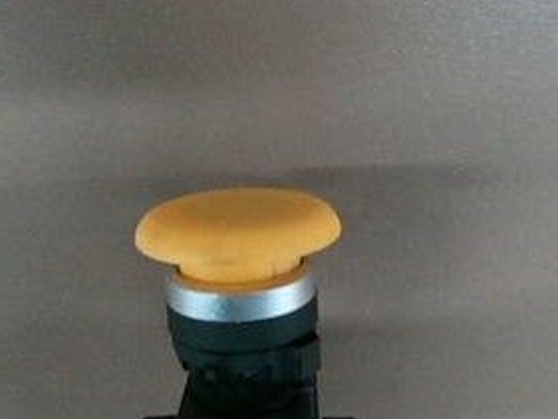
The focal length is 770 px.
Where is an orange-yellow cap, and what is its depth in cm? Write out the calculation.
Position in the image: (239, 225)
Endpoints: (135, 246), (339, 230)
Size in the image = √((339 - 135)² + (246 - 230)²) = 205 px
Real size ≈ 3.9 cm
Depth = focal length × real size / size in the image = 770 × 3.9 / 205 = 14.6 cm
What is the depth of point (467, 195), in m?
0.18
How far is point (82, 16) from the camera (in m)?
0.17
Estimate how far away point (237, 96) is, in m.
0.17
